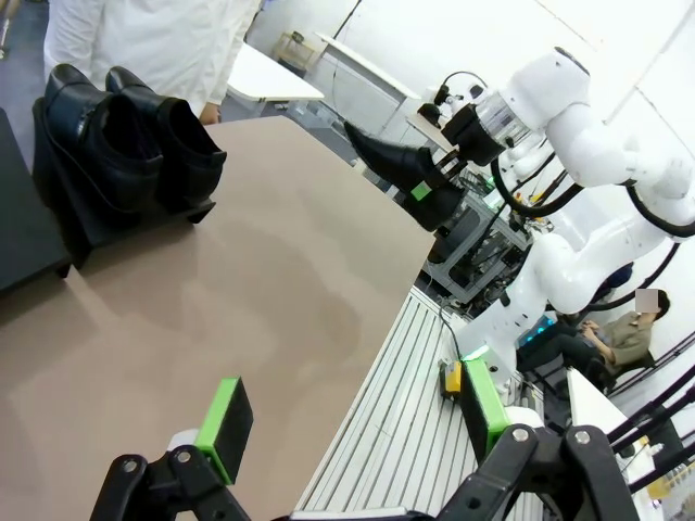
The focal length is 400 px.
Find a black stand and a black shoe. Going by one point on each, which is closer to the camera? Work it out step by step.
Black stand: at (92, 227), depth ≈ 39.1 cm
Black shoe: at (402, 165), depth ≈ 67.0 cm
Compare the depths: 39.1 < 67.0
Answer: black stand
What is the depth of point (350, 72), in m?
4.065
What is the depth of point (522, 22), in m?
3.439
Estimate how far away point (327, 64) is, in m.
4.094
